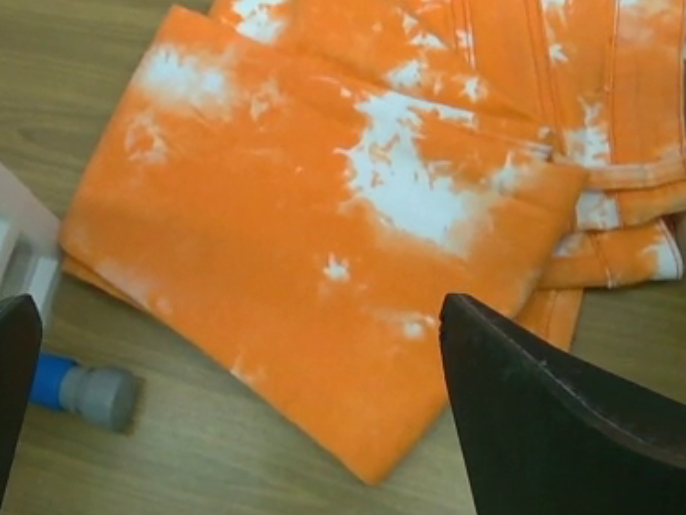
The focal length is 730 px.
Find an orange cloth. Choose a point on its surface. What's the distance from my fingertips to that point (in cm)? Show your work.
Where the fingertips would meet: pixel (235, 314), depth ≈ 14.9 cm
Orange cloth: pixel (380, 135), depth ≈ 40.5 cm
Ahead = object depth - fingertip depth = 40.5 - 14.9 = 25.6 cm
Right of the fingertips ≈ 7.1 cm
Down from the fingertips ≈ -6.6 cm
Distance = sqrt(ahead^2 + right^2 + down^2) = sqrt(25.6^2 + 7.1^2 + (-6.6)^2) = 27.4 cm
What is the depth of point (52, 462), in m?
0.397
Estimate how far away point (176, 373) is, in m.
0.407
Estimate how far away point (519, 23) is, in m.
0.433
